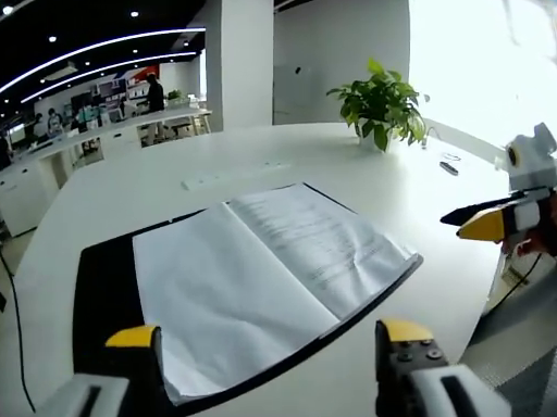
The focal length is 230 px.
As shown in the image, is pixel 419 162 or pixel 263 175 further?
pixel 419 162

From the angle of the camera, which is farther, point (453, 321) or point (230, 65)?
point (230, 65)

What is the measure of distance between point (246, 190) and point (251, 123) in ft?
8.886

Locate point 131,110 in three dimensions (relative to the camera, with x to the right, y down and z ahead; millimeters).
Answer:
(-2811, -1970, 3479)

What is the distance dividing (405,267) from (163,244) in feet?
1.193

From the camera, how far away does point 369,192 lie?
506 millimetres

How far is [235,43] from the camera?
2270 millimetres

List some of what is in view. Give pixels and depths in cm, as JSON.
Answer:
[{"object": "potted plant", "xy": [384, 104], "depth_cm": 70.6}, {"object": "folder", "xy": [244, 277], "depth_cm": 26.9}]

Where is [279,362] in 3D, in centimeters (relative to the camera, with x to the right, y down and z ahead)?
(0.2, 14.2, 17.8)

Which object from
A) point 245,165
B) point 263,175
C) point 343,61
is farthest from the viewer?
point 343,61

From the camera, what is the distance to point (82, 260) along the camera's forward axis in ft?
0.908

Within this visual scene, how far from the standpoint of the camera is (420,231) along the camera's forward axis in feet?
1.233

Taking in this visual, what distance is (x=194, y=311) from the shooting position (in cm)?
22.5

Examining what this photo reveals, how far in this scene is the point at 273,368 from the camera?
0.176m

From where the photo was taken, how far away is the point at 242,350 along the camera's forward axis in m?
0.187

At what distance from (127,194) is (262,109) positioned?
279.8 centimetres

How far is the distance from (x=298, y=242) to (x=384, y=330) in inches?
9.37

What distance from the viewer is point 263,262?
0.953ft
